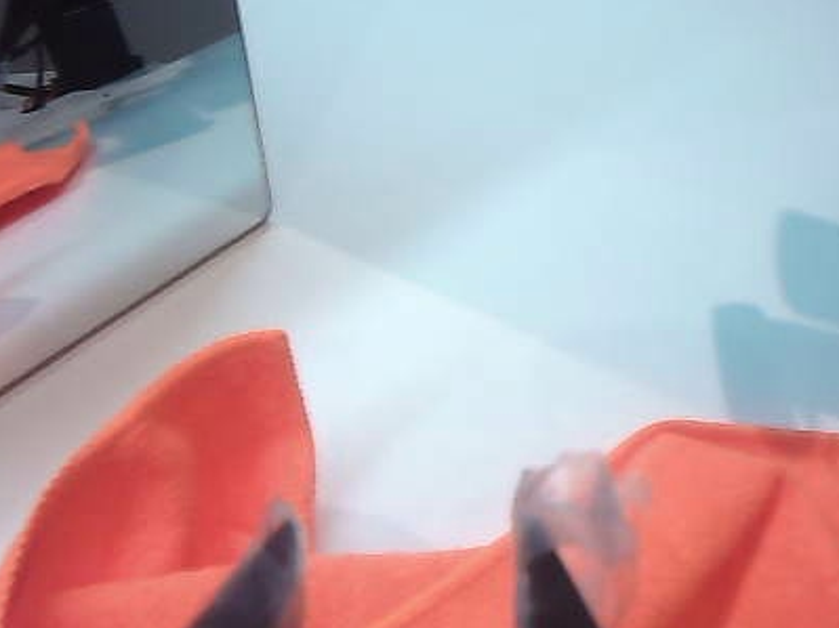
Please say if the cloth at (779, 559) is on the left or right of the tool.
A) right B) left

A) right

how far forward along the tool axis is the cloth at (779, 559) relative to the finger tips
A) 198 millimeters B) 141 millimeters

B) 141 millimeters

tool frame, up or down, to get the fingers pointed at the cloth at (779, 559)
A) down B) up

A) down

